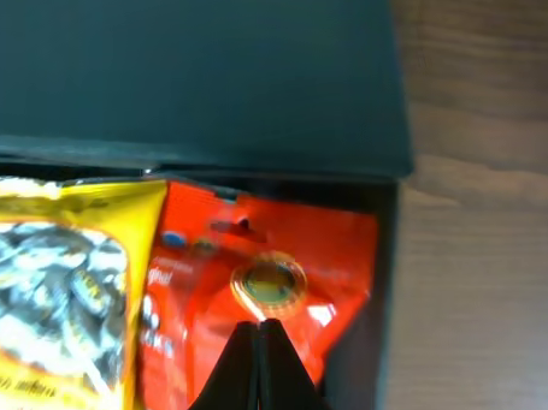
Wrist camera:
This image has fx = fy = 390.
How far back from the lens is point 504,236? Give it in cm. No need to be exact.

22 cm

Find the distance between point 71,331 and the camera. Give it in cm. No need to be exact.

16 cm

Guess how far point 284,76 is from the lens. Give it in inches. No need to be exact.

5 in

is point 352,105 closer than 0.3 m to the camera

Yes

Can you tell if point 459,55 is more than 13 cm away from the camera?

Yes

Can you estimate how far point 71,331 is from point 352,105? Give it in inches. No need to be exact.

6 in

